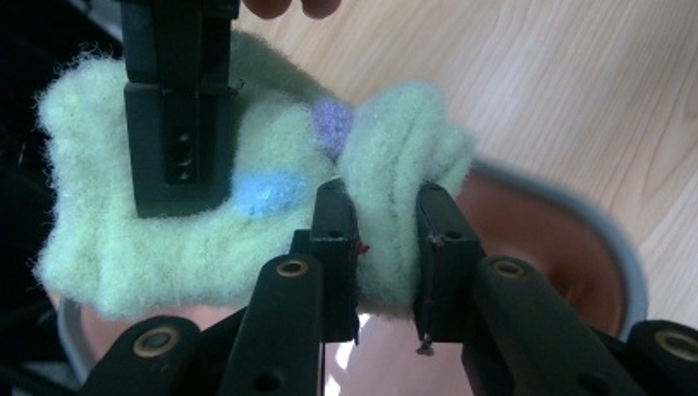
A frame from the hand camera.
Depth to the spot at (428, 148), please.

9.6 cm.

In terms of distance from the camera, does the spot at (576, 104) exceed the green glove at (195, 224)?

Yes.

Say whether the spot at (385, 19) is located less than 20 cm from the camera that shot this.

No.

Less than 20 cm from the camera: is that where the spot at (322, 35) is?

No.

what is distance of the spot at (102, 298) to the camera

8.9 cm.

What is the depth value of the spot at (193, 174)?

8.8 cm.

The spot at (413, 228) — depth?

9.0 cm.

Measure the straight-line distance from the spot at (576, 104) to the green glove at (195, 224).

22.7 cm.

